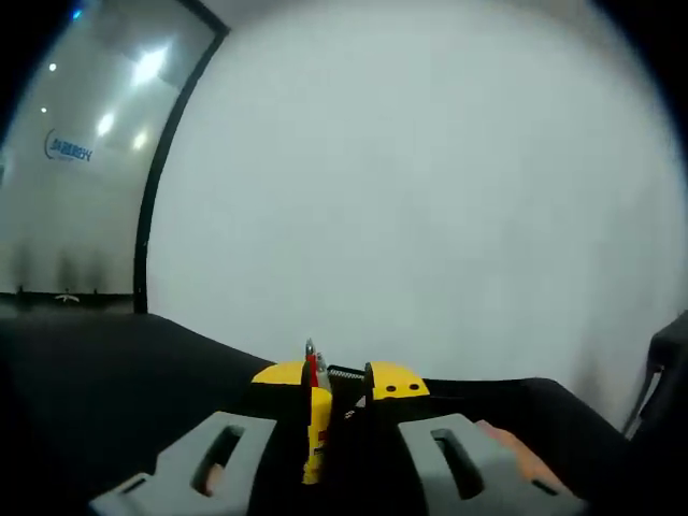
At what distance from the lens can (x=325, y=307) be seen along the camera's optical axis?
432 mm

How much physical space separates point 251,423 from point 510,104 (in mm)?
661

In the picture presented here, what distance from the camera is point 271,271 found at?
468 mm

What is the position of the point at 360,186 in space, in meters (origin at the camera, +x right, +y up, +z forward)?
(0.037, 0.137, 0.428)

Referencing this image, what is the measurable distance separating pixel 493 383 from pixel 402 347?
0.694 feet

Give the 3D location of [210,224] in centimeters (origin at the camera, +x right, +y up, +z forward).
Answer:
(-34.9, 8.8, 53.2)

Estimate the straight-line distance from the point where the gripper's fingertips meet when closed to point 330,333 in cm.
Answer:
31.4

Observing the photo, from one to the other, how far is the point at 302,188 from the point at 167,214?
1.747 feet

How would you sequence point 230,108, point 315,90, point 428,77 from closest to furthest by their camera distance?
point 428,77, point 315,90, point 230,108

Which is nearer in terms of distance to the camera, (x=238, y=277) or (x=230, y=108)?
(x=238, y=277)

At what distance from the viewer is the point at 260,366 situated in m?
0.415

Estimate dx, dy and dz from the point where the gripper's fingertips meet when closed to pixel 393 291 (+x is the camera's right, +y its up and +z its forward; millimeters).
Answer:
(83, -7, 272)

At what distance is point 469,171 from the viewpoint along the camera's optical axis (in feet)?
1.218

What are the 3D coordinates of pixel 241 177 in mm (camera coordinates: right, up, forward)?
(-252, 199, 511)

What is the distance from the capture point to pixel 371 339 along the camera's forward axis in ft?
1.327

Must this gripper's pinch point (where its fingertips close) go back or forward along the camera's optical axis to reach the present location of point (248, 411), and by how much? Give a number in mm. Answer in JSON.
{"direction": "back", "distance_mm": 70}

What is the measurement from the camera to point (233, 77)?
1.915ft

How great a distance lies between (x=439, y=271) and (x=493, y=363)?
0.224m

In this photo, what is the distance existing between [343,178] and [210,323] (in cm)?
48.7

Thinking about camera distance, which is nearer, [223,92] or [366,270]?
[366,270]

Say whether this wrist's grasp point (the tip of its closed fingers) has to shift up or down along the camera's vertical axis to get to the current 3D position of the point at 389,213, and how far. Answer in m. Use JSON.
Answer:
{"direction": "up", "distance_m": 0.136}

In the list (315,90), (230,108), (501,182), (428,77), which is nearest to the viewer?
(501,182)

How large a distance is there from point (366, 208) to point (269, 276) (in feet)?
0.805

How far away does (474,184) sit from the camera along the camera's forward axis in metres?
0.368

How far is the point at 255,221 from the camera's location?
0.488m

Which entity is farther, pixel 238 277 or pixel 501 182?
pixel 238 277

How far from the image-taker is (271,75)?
0.527 m
